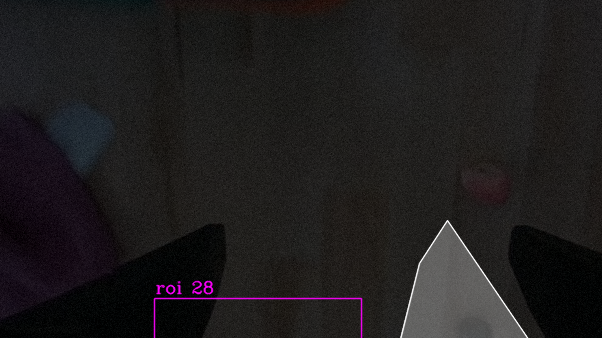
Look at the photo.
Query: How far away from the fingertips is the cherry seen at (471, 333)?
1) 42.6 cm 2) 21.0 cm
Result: 2
